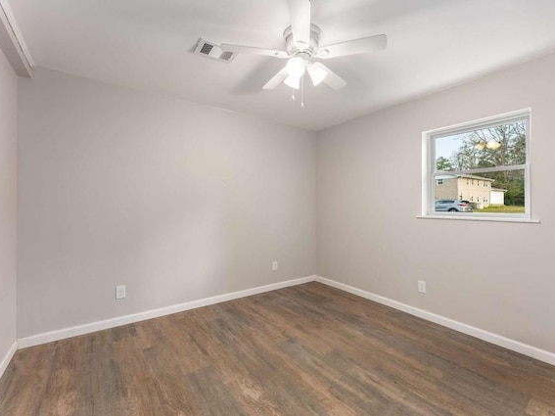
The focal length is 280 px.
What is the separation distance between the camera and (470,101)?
257 cm

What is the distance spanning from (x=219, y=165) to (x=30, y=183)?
177 centimetres

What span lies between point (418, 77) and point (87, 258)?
3531 mm

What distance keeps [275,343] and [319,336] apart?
429 millimetres

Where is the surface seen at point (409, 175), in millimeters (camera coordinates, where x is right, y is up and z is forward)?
(1500, 365, 3096)

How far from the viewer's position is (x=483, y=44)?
1988mm

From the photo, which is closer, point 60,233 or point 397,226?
point 60,233

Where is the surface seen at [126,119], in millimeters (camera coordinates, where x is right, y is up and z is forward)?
(-1534, 899, 2870)

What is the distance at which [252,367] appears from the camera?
2.12 metres

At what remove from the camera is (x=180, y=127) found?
3178mm

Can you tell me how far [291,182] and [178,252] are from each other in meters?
1.86

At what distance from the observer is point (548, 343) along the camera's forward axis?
213 cm

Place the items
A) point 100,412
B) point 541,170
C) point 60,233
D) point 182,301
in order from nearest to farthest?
point 100,412 < point 541,170 < point 60,233 < point 182,301

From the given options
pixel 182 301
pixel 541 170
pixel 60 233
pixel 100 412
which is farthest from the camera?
pixel 182 301

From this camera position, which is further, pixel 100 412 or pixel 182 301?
pixel 182 301

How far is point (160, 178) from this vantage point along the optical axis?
305 centimetres

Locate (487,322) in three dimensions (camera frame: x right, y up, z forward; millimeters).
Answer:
(1914, -1041, 2463)

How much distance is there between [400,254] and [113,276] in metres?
3.10

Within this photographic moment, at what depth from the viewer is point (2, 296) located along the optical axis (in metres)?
2.09

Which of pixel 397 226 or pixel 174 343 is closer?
pixel 174 343

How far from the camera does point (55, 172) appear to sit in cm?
254

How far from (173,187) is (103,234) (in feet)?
2.70

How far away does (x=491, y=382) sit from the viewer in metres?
1.90
